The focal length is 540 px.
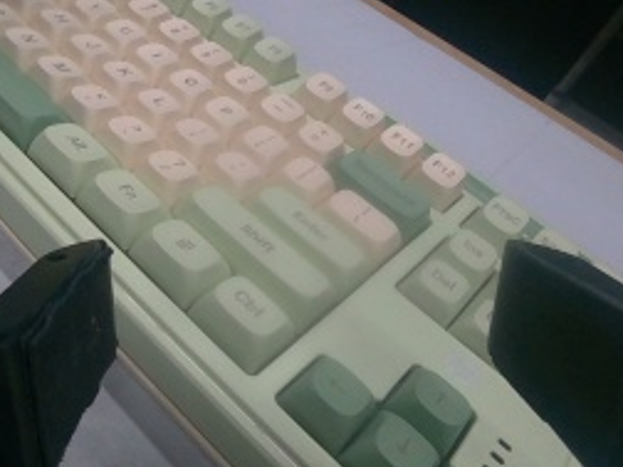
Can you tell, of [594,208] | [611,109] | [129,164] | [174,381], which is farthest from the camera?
[611,109]

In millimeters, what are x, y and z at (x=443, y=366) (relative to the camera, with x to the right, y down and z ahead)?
(36, 37, 149)

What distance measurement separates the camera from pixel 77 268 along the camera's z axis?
80 mm

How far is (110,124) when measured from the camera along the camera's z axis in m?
0.16

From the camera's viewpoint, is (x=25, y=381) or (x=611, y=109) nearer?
(x=25, y=381)

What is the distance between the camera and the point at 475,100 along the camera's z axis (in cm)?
38.3

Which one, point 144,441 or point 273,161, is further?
point 273,161

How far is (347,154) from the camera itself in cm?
20.4

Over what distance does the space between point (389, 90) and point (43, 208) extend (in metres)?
0.25

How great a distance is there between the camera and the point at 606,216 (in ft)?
1.07

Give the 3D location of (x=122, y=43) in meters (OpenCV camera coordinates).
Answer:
(-0.072, -0.072, 0.200)

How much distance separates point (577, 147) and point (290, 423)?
34.5cm

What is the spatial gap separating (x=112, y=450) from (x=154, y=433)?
1.1cm

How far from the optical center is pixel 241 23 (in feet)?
0.75

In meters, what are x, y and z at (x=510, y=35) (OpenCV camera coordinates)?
(0.542, -0.544, 1.559)

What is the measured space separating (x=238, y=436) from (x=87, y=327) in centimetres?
5.3

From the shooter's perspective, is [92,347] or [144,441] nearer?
[92,347]

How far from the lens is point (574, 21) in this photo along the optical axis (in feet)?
4.79

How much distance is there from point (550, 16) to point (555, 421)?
1.63 metres

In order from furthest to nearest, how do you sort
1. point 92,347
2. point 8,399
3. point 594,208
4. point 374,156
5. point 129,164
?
1. point 594,208
2. point 374,156
3. point 129,164
4. point 92,347
5. point 8,399

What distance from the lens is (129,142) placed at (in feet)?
0.52

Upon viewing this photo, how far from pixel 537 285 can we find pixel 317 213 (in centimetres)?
9.0

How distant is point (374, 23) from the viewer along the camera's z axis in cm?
42.4
